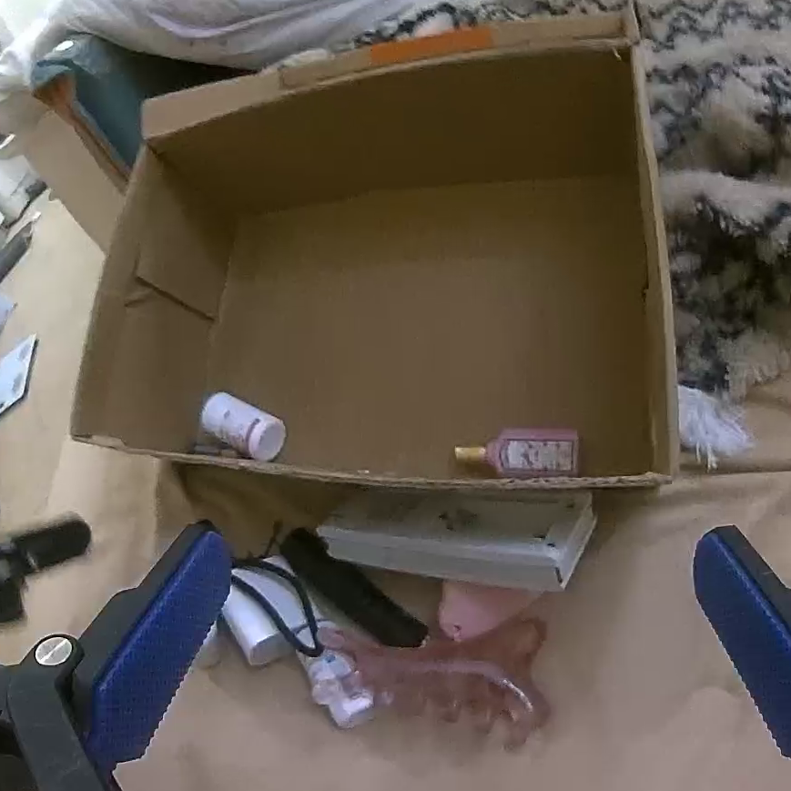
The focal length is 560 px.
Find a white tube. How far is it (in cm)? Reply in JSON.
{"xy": [258, 621], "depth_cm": 22.7}
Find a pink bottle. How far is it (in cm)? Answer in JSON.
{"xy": [531, 454], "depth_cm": 26.7}
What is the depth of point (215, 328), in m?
0.356
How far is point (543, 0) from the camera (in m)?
0.399
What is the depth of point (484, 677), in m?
0.221
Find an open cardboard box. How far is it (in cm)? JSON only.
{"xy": [380, 143], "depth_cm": 29.4}
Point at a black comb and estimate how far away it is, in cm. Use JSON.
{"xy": [353, 589], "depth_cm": 25.1}
